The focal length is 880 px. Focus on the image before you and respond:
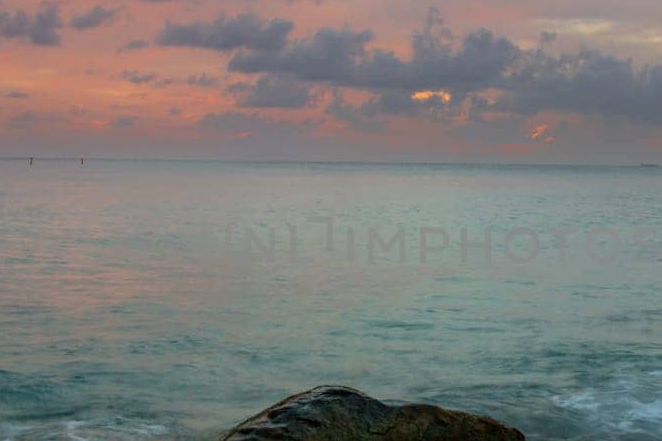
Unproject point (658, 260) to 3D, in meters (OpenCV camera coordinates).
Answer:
(9.37, 1.15, 24.26)

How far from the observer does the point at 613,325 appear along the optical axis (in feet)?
47.8

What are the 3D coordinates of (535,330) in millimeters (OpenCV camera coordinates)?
(3409, 1832, 14272)

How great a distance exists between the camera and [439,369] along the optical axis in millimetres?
11816

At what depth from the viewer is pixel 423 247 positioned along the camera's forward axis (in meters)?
28.6

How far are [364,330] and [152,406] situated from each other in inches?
202

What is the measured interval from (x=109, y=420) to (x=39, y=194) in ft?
184

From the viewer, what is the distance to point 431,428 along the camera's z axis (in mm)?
7568

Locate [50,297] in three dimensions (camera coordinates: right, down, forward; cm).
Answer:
(-531, 150, 1757)

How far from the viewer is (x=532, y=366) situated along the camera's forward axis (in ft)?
38.6

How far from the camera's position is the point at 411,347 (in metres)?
13.3

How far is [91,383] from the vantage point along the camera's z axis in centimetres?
1112

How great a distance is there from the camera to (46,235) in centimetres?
3045

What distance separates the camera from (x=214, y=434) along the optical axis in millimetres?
8978

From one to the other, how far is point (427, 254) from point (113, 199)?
3397 centimetres
